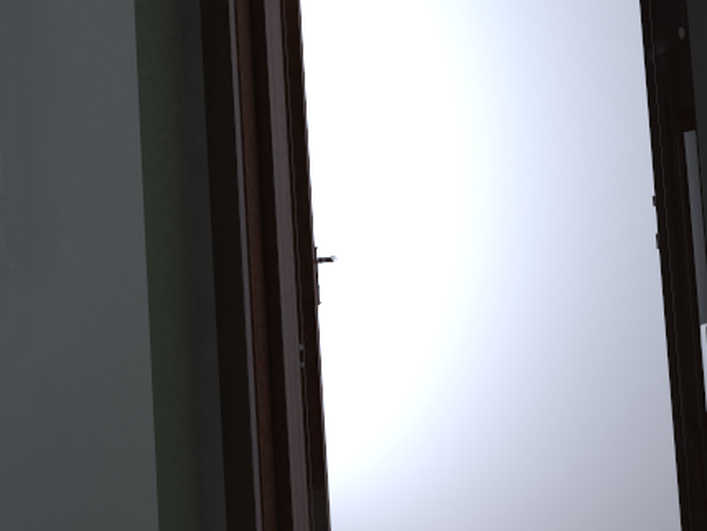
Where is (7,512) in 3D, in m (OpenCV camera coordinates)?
(-0.48, 0.34, 2.08)

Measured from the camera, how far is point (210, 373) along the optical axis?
2585mm

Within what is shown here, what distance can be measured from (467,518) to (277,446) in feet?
5.10

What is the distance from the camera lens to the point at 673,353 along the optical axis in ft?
7.63

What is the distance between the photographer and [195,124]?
103 inches

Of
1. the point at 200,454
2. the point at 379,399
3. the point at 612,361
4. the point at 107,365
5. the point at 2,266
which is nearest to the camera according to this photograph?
the point at 2,266

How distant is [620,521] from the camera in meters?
3.87

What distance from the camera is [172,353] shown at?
8.25ft

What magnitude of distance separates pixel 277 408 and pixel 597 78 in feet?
5.66

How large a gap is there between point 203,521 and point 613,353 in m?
1.65

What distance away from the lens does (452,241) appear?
4.10 meters

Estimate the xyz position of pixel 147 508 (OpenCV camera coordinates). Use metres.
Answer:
(-0.33, 0.39, 2.41)

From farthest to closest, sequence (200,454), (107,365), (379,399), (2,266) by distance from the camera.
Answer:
(379,399) → (200,454) → (107,365) → (2,266)

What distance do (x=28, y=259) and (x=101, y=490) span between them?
386 millimetres

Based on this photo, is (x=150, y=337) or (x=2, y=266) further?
(x=150, y=337)

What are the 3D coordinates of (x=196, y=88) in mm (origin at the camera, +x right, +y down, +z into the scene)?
(-278, -316, 2616)

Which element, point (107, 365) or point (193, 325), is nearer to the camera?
point (107, 365)

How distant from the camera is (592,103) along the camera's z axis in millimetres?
3942

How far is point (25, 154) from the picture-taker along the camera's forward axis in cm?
219

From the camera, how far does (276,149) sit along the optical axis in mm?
2648

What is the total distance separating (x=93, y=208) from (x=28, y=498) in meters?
0.47

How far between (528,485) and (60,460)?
2.02m
